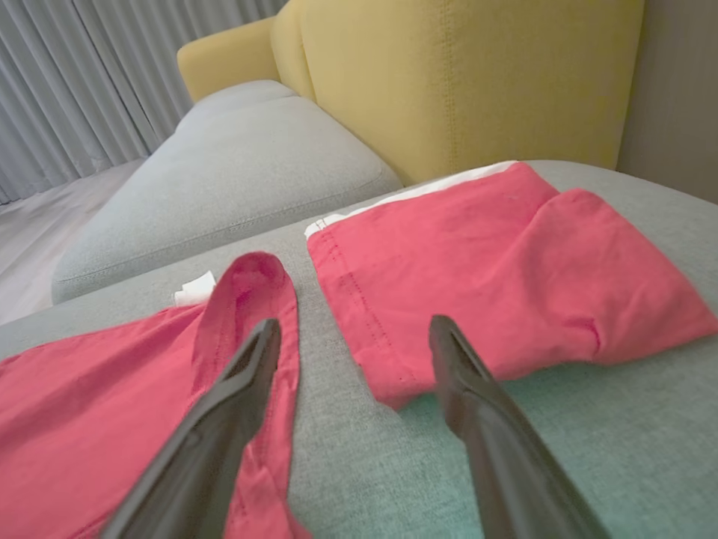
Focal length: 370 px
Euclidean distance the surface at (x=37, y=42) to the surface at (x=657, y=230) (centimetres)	393.6
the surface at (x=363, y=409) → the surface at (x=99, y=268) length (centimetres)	49.8
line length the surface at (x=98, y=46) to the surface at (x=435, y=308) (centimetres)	375.2
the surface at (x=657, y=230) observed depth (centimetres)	23.0
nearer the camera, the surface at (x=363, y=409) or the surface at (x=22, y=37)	surface at (x=363, y=409)
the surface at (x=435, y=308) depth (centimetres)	16.3
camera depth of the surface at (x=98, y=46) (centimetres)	281.4
